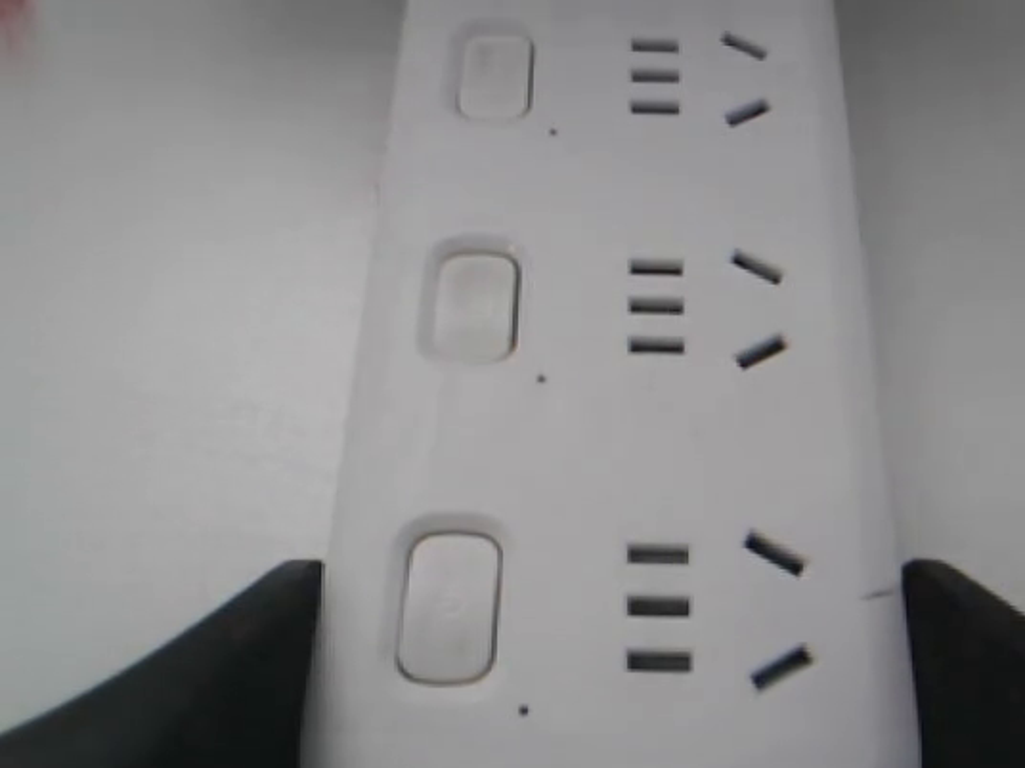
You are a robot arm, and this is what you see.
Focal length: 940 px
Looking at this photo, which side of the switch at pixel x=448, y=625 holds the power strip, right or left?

right

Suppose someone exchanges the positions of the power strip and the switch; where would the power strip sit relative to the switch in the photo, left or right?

left

